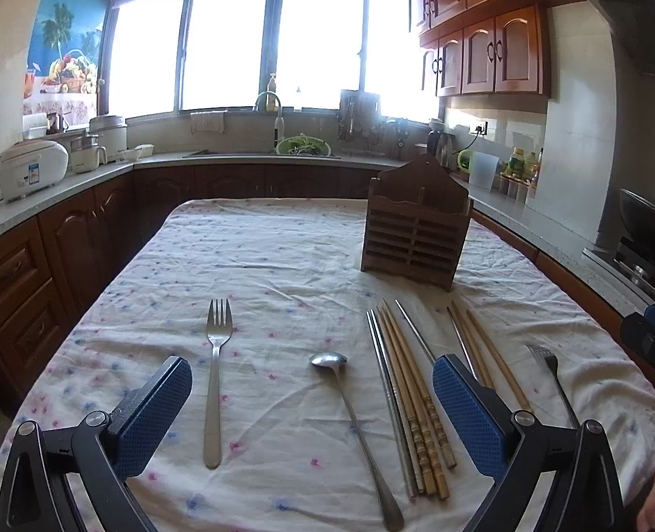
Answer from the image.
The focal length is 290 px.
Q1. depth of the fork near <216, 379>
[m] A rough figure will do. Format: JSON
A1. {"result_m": 0.23}

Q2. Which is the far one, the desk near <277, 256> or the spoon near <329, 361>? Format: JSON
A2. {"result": "desk"}

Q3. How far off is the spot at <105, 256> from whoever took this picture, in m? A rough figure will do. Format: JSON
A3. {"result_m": 1.03}

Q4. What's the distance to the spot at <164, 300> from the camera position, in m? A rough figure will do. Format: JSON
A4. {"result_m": 0.32}

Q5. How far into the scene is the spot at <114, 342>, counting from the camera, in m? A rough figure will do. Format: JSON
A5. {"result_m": 0.24}

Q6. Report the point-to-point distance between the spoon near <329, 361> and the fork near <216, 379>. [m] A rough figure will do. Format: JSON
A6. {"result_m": 0.10}

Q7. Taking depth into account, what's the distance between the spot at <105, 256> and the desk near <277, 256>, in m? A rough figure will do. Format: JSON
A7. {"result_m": 1.07}

